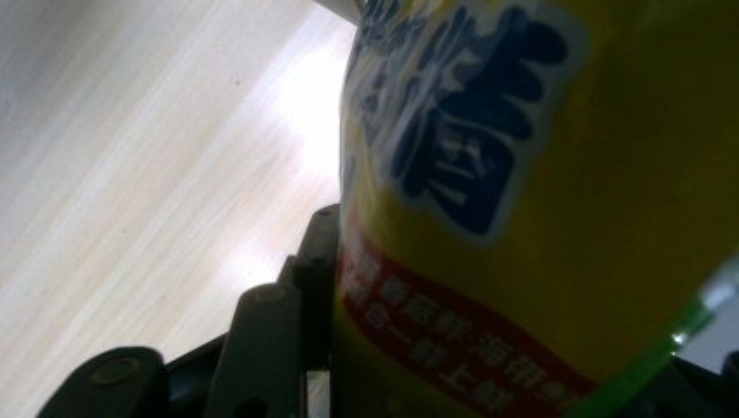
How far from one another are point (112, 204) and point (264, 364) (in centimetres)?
20.3

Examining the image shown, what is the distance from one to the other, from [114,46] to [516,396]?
19.7cm

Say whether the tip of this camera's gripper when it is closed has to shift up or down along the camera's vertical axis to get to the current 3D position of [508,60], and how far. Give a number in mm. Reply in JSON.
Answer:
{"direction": "up", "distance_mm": 25}

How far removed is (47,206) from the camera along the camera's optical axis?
0.188m

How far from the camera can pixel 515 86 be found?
0.047 metres

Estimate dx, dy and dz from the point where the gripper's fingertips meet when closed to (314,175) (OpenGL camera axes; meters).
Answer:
(-0.063, 0.040, -0.266)

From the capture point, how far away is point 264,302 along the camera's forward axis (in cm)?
7.9

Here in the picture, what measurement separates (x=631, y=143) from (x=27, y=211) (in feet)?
0.786

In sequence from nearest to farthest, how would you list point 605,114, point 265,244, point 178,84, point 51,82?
point 605,114
point 51,82
point 178,84
point 265,244

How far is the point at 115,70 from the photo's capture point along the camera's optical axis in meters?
0.170

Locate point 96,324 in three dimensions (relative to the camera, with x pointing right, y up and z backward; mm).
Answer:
(-199, -85, -275)

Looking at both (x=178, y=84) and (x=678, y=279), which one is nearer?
(x=678, y=279)

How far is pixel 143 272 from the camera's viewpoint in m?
0.277

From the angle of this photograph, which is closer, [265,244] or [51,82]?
[51,82]

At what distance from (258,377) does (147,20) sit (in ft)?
0.568

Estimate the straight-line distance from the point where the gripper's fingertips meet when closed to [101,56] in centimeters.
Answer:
15.2

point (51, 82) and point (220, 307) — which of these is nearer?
point (51, 82)

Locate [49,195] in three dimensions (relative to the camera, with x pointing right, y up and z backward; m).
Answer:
(-0.157, 0.006, -0.185)

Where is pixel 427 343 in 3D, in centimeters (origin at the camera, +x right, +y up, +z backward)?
(0.9, -2.2, -6.0)

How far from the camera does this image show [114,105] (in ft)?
0.589

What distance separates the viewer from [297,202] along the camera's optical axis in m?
0.389

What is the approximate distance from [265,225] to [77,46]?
233mm

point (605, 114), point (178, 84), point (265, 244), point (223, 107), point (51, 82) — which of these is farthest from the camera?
point (265, 244)

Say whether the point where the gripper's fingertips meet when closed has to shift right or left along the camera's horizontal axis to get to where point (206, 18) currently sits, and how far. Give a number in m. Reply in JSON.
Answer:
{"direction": "left", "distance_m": 0.089}

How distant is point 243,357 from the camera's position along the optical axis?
0.063 metres

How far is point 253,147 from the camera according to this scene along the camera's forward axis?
0.279 meters

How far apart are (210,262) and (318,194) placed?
0.131 metres
